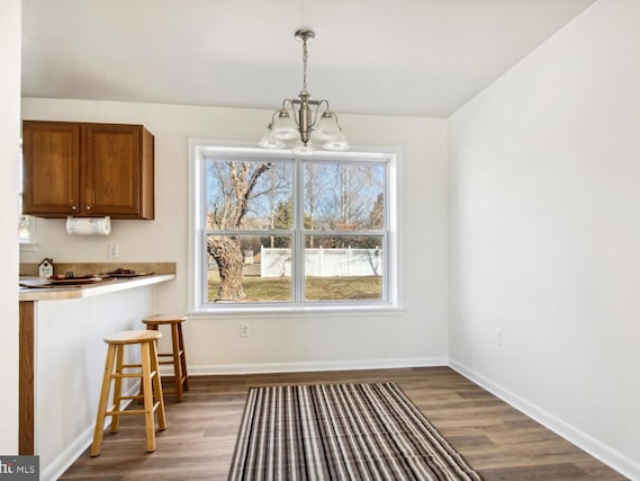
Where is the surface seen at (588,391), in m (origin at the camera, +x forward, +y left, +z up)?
(2.14, -1.58, -0.89)

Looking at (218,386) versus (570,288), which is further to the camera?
(218,386)

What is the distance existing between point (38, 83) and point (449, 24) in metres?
3.27

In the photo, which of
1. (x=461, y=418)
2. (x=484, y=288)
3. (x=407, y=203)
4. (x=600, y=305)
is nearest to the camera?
(x=600, y=305)

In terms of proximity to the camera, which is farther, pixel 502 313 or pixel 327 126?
pixel 502 313

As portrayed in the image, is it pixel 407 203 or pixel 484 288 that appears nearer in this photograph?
pixel 484 288

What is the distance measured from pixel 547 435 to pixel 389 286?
6.28ft

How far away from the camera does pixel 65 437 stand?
203 cm

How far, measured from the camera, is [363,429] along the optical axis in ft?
7.79

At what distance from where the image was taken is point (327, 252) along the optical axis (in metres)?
3.92

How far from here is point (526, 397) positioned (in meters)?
2.65

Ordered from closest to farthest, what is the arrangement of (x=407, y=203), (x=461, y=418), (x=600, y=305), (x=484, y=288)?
1. (x=600, y=305)
2. (x=461, y=418)
3. (x=484, y=288)
4. (x=407, y=203)

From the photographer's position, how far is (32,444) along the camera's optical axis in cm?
175

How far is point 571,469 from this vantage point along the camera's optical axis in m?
1.98

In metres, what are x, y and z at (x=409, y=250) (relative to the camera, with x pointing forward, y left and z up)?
(3.81, -0.94, -0.11)

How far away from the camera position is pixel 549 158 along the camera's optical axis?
244 cm

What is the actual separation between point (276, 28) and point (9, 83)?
65.9 inches

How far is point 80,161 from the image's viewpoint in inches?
123

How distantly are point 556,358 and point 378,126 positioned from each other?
2.58m

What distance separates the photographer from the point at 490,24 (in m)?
2.29

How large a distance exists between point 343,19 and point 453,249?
240cm

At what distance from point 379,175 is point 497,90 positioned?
138 cm

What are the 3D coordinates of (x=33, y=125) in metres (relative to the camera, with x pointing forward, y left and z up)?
(3.06, 2.38, 0.95)
